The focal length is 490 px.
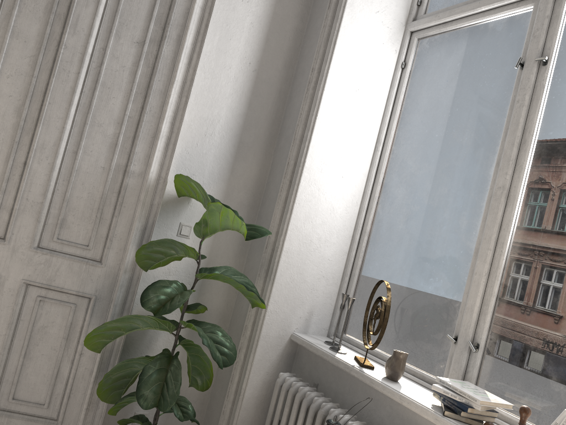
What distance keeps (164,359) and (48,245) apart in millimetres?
888

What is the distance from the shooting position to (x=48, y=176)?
255 cm

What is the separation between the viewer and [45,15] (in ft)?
8.41

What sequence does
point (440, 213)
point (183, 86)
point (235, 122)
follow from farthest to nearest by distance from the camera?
point (235, 122), point (183, 86), point (440, 213)

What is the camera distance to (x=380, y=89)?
2.93 metres

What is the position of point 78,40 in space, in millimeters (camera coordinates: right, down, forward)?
(-1071, -922, 2569)

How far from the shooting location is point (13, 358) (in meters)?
2.54

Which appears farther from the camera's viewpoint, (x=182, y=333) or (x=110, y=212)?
(x=182, y=333)

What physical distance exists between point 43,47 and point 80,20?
0.24 metres

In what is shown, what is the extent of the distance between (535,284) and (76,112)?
2.35m

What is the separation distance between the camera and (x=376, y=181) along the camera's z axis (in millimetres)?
2915

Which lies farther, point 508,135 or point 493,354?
point 508,135

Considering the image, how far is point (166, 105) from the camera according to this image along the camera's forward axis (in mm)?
2628

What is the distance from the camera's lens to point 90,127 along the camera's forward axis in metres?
2.60

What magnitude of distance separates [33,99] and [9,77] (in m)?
0.16

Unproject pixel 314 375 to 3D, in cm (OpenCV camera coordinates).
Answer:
(17, 85, 263)

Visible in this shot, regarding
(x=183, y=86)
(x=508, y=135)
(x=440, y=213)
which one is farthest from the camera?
(x=183, y=86)

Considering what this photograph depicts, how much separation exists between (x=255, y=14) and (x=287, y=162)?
0.90 m

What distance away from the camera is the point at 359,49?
9.24ft

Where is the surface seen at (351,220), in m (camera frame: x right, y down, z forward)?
(0.41, 0.02, 2.91)

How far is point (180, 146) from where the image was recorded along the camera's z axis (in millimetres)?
2698

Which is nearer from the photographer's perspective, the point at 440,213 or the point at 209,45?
the point at 440,213

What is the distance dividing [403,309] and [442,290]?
0.25 meters
